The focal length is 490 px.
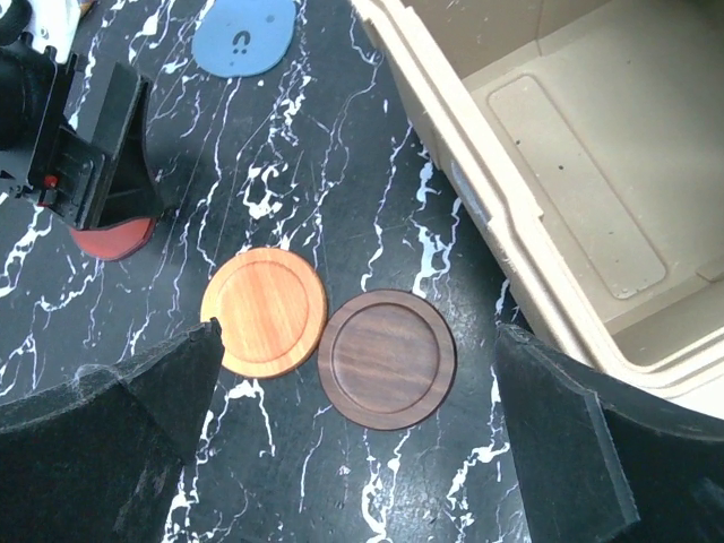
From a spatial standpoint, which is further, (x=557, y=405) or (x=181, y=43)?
(x=181, y=43)

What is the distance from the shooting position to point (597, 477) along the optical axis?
79 mm

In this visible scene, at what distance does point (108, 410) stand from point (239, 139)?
1.044 feet

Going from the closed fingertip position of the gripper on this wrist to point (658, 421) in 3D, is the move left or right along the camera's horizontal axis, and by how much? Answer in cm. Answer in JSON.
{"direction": "right", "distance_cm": 4.7}

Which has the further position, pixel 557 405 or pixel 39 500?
pixel 557 405

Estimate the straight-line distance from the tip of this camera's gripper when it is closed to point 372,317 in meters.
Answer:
0.171

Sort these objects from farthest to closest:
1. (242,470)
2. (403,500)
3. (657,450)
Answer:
(242,470) > (403,500) > (657,450)

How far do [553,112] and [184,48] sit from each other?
0.968 ft

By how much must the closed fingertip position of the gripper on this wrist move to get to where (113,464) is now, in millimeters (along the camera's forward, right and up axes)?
(-60, -43, -16)

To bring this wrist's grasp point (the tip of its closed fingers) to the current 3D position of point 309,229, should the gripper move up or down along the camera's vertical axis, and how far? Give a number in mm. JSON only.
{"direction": "up", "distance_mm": 49}

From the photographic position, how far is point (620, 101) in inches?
12.44

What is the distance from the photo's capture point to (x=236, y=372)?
330 mm

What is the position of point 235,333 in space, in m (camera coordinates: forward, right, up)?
(0.338, -0.086, -0.042)

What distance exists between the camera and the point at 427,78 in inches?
6.35

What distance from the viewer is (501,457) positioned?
0.955ft

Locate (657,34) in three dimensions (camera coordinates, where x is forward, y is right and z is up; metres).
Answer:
(0.319, 0.197, 0.158)

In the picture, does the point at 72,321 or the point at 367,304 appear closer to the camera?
the point at 367,304

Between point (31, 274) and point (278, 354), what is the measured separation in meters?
0.221

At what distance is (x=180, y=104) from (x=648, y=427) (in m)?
0.406

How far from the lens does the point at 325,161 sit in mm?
357

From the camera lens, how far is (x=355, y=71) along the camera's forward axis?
0.368 meters

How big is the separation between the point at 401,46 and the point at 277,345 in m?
0.217

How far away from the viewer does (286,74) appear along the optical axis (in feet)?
1.247

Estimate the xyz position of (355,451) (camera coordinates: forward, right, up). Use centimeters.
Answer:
(31.0, -0.4, -11.5)

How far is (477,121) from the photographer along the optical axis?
0.165 meters

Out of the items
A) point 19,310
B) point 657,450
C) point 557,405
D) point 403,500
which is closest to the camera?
point 657,450

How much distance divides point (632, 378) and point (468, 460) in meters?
0.186
